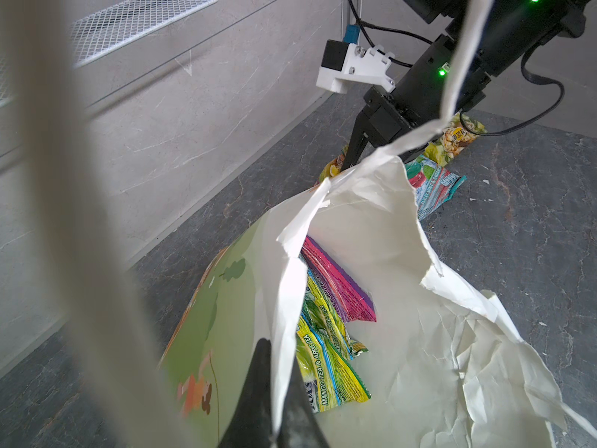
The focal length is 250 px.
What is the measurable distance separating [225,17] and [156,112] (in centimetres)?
18.9

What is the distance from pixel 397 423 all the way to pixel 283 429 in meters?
0.25

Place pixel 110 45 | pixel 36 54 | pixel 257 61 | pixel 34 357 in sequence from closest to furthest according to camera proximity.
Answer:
pixel 110 45 → pixel 36 54 → pixel 34 357 → pixel 257 61

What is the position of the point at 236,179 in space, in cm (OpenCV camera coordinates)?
(-13.3, -8.8, 51.5)

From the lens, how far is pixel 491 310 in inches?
7.90

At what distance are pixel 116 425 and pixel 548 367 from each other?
0.50 metres

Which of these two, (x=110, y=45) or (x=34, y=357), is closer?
(x=110, y=45)

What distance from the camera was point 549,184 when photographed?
17.10 inches

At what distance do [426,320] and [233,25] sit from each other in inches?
19.46

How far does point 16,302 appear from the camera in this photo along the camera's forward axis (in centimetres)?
33.6

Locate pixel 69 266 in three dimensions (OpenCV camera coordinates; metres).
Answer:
(-0.367, 0.063, 0.369)

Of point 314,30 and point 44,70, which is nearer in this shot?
point 44,70

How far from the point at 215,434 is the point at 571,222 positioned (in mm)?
511

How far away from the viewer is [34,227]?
1.035 ft

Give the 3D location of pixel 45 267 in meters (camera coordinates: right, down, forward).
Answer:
(-0.383, 0.062, 0.346)

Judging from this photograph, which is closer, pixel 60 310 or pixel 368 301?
pixel 368 301

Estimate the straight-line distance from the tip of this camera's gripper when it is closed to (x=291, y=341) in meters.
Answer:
0.03

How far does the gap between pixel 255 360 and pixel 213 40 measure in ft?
1.55

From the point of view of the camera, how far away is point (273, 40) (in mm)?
486

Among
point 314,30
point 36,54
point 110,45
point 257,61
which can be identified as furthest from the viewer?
point 314,30

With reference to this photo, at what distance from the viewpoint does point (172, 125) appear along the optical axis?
15.82 inches

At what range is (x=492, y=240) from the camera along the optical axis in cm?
39.0

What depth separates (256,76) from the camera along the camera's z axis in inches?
19.47

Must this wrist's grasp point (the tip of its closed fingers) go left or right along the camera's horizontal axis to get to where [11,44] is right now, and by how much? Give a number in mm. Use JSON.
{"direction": "left", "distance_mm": 297}

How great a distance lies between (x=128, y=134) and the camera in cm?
35.6

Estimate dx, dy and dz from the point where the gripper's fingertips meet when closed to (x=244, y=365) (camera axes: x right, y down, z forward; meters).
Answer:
(-0.015, 0.014, 0.021)

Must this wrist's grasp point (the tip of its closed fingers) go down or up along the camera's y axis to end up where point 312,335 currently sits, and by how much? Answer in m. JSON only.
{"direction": "down", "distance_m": 0.058}
